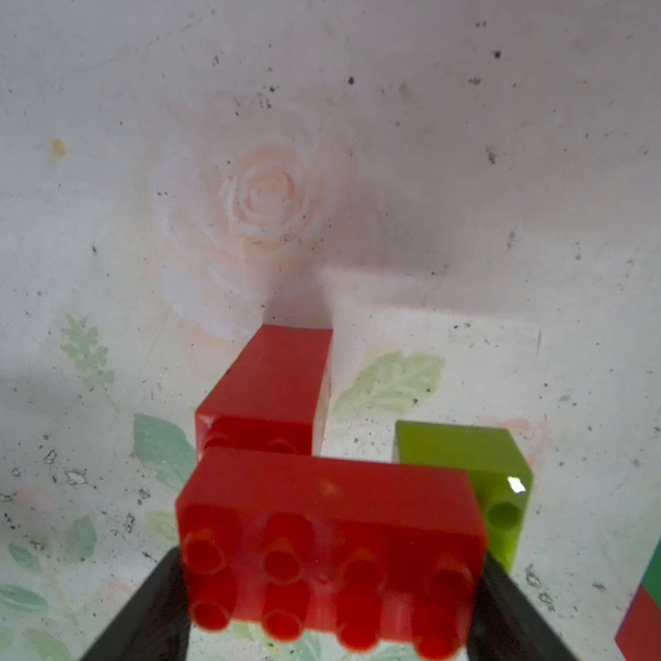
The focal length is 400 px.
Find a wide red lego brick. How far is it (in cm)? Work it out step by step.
Location: (344, 547)
Edges: (180, 538), (482, 568)
Size in pixels = √((482 - 180)² + (568 - 538)²) = 303 px
True size ≈ 6.1 cm
Depth = focal length × true size / size in pixels = 400 × 6.1 / 303 = 8.1 cm
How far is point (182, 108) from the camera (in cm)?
15.5
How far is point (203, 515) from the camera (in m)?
0.082
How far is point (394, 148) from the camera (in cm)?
15.3
